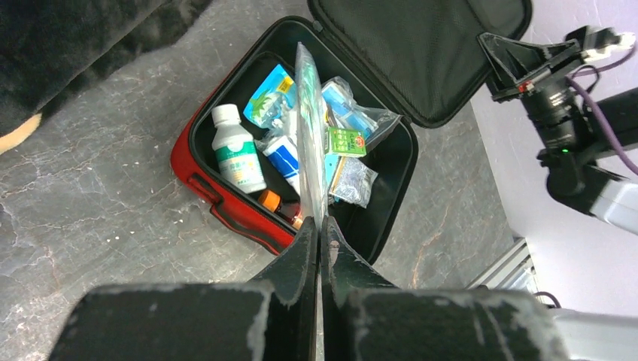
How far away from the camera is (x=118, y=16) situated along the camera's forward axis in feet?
0.905

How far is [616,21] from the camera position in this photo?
0.536 m

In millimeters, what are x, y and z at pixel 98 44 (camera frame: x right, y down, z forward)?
(-189, -115, 269)

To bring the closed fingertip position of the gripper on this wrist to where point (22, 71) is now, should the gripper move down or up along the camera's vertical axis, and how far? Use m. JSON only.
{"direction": "up", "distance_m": 0.096}

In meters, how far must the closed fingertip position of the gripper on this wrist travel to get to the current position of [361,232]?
0.291

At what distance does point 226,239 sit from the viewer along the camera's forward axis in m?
0.377

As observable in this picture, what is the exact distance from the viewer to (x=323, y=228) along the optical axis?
12.3 centimetres

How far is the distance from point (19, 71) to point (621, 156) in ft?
1.968

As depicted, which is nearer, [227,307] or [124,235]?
[227,307]

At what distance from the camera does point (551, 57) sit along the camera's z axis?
0.421 metres

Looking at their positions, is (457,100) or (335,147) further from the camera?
(457,100)

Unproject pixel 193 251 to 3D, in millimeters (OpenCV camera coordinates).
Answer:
(-143, 77, 354)

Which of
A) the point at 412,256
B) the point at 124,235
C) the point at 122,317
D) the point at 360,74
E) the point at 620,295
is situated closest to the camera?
the point at 122,317

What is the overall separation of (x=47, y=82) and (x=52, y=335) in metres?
0.215

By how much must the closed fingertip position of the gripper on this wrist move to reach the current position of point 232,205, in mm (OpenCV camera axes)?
(-89, 5, 173)

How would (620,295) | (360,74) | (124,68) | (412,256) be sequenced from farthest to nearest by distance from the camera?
(620,295) > (412,256) > (360,74) > (124,68)

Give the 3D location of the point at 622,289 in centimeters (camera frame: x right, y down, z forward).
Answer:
(58.7, 21.2, 63.5)

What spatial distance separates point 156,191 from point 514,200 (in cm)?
73.2

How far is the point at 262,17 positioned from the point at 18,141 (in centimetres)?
31.5

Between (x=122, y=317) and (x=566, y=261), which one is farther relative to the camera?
(x=566, y=261)

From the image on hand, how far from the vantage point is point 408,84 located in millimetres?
439

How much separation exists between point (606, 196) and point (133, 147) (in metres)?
0.554

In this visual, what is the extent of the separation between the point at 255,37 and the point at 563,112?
0.423 metres

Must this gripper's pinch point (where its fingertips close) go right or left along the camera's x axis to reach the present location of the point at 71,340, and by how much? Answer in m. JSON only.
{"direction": "left", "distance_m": 0.022}

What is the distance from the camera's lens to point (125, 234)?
321 millimetres

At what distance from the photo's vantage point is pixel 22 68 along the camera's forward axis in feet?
0.744

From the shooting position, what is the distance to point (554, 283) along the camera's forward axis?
73.5 cm
